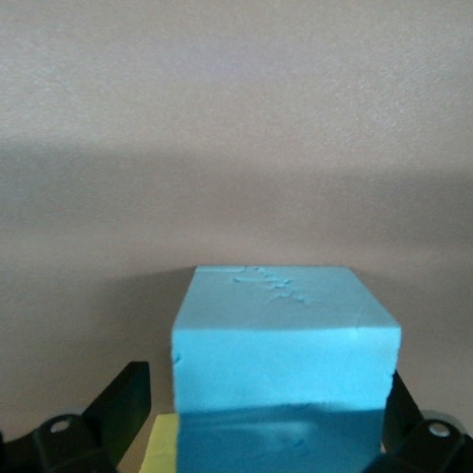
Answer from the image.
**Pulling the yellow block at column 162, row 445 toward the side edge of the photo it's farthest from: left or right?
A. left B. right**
B

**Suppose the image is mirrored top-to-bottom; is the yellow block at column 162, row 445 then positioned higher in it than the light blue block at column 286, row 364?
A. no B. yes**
B

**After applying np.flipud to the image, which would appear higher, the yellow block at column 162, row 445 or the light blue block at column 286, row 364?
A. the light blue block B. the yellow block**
B

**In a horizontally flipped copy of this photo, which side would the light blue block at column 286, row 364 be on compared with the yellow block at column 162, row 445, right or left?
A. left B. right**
A

